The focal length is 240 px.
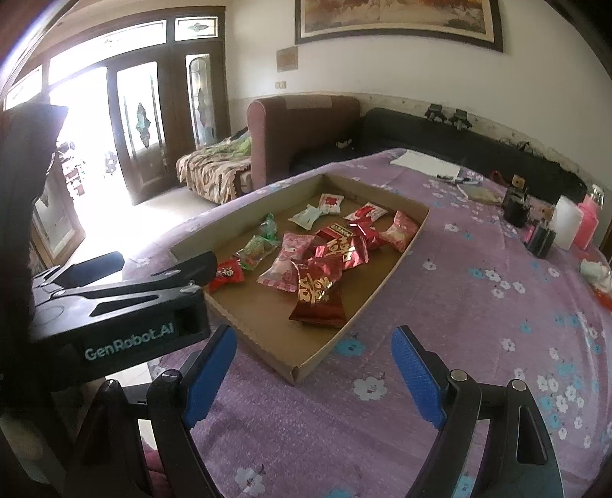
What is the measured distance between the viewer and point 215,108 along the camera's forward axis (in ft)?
8.24

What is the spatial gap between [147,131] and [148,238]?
153.4 centimetres

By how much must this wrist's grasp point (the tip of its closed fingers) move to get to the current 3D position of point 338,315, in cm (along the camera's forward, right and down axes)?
(7.4, 2.2, 0.9)

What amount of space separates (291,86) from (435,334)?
8.697 feet

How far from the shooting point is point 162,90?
1.84m

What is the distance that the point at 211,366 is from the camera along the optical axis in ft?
0.26

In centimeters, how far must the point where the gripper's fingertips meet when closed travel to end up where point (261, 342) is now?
4.4

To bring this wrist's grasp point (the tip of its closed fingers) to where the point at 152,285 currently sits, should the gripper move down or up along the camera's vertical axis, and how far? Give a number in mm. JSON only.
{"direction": "up", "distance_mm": 27}

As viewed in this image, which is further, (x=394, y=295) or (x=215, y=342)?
(x=394, y=295)

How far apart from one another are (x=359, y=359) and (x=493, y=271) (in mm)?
238

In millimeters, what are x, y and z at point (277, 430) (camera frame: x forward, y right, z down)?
(130, -23, 113)

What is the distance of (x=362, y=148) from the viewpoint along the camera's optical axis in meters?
1.57

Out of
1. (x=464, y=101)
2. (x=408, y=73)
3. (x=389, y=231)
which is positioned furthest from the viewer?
(x=408, y=73)

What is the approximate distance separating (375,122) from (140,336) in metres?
1.83

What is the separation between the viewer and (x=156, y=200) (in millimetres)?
2283

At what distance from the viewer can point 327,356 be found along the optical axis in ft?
0.60

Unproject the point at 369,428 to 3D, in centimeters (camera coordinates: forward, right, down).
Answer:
(13.4, 4.1, 11.7)

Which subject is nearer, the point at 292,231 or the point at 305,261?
the point at 305,261

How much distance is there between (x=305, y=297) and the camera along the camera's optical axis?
0.20 meters

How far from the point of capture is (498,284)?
24.1cm

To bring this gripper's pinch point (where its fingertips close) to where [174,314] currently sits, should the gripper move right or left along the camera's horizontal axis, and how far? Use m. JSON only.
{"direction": "left", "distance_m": 0.053}

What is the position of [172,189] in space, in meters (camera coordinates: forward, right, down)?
(2.482, -1.750, -0.925)

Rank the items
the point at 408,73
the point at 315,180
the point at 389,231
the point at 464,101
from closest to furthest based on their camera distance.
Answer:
the point at 389,231 < the point at 315,180 < the point at 464,101 < the point at 408,73

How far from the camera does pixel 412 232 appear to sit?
0.994 ft

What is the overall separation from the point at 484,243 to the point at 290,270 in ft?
1.02

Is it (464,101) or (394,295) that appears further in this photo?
(464,101)

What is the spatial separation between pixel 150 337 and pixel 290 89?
8.850ft
